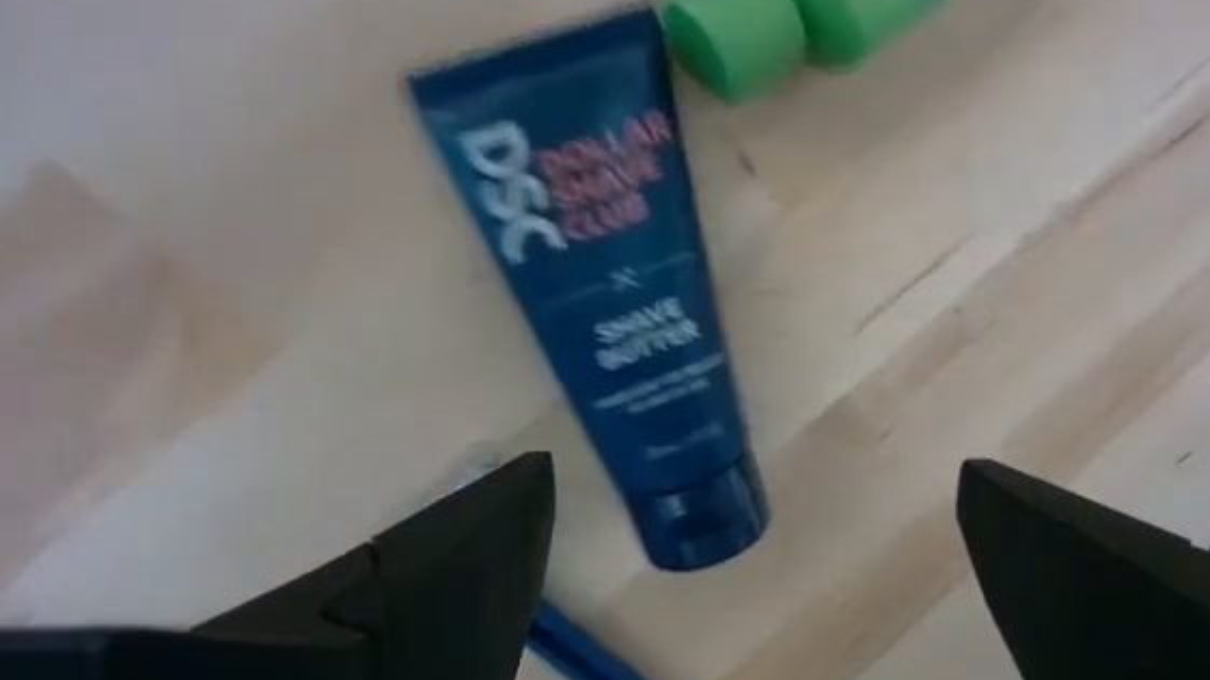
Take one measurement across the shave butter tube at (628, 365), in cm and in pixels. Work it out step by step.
True size ≈ 10.0 cm
Opposite edges: (530, 42), (691, 570)
Size in pixels = √((691 − 530)² + (570 − 42)²) = 552 px
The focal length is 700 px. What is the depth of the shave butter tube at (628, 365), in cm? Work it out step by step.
Depth = focal length × true size / size in pixels = 700 × 10.0 / 552 = 12.7 cm
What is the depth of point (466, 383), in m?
0.137
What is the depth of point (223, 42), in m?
0.108
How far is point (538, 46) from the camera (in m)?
0.117
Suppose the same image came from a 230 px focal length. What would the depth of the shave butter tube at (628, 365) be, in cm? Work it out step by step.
Depth = focal length × true size / size in pixels = 230 × 10.0 / 552 = 4.2 cm
